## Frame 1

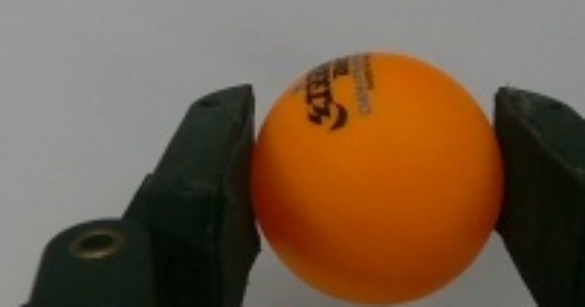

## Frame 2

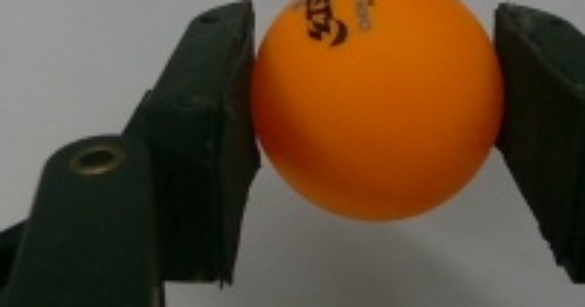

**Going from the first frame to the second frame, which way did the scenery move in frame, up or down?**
Up

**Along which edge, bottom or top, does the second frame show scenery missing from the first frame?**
Bottom

